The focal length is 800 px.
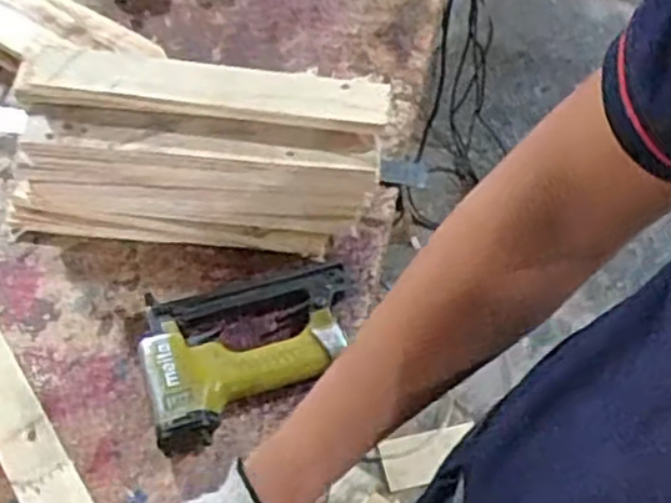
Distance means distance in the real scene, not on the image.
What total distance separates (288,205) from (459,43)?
1.02 m

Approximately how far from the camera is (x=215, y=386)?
2.020 feet

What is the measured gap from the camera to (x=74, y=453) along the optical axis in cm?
61.2

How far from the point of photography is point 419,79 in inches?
33.38

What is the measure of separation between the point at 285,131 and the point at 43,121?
7.89 inches

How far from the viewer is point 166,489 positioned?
0.60 m

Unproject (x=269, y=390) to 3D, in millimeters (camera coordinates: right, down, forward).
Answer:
(-53, 110, 632)

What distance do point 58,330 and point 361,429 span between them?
1.071 feet

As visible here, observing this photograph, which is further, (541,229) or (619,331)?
(541,229)

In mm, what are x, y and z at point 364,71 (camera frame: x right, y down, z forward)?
(31, -194, 859)

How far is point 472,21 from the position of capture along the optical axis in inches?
61.85

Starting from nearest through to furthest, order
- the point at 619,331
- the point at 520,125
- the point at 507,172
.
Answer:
the point at 619,331 → the point at 507,172 → the point at 520,125

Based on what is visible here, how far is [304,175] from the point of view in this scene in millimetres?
647

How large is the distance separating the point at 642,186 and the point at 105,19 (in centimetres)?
61.6

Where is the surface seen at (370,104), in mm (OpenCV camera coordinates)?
(28, -117, 633)

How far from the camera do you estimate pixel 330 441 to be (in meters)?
0.47

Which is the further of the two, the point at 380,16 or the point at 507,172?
the point at 380,16

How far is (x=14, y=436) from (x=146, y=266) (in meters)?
0.19

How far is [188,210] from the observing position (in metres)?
0.69

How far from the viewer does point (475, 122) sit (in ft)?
5.51

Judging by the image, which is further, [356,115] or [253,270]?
[253,270]

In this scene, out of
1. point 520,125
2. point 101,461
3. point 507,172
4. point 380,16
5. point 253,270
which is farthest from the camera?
point 520,125

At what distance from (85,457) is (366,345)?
28.0 centimetres
